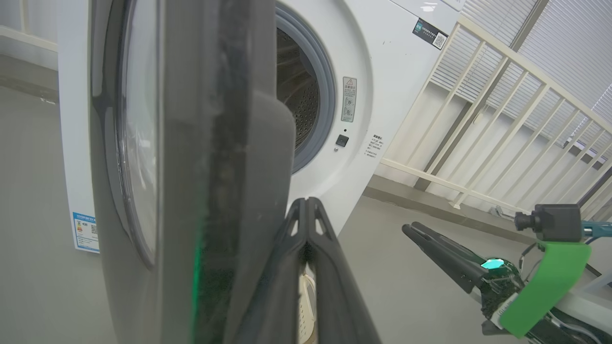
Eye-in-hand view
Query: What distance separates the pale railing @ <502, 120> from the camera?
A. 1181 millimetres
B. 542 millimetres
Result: A. 1181 millimetres
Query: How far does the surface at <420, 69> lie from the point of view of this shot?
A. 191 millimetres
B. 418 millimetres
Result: B. 418 millimetres
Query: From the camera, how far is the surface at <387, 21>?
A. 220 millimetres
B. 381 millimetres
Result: B. 381 millimetres
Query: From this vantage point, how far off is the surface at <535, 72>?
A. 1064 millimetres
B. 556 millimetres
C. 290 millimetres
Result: A. 1064 millimetres
